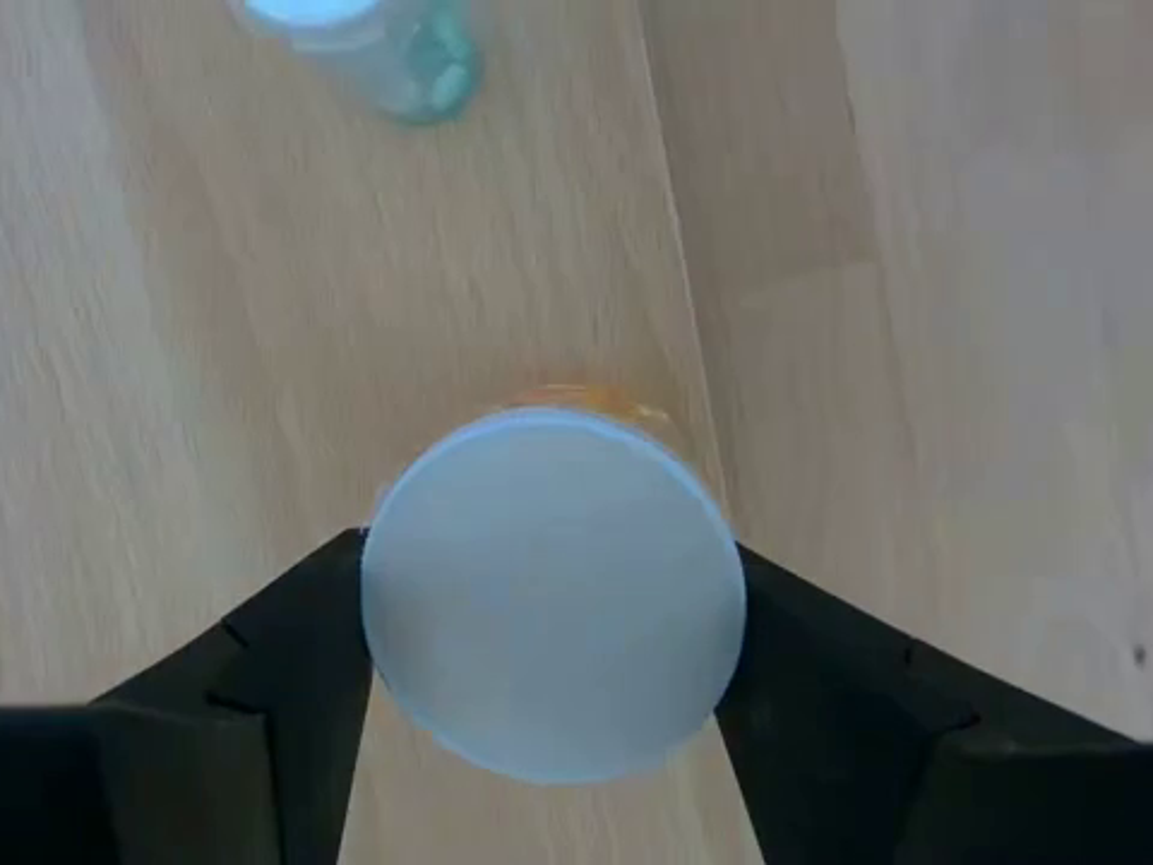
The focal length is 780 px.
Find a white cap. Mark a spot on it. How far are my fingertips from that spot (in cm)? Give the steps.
Where the fingertips would meet: pixel (549, 576), depth ≈ 11.0 cm
White cap: pixel (553, 568), depth ≈ 8.7 cm
Ahead = object depth − fingertip depth = 8.7 − 11.0 = -2.3 cm
Right of the fingertips ≈ -0.2 cm
Down from the fingertips ≈ -0.5 cm
Straight-line distance = √(ahead² + right² + down²) = √((-2.3)² + (-0.2)² + (-0.5)²) = 2.4 cm
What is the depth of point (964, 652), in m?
0.200
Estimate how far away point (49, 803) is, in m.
0.036
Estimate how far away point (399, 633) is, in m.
0.091
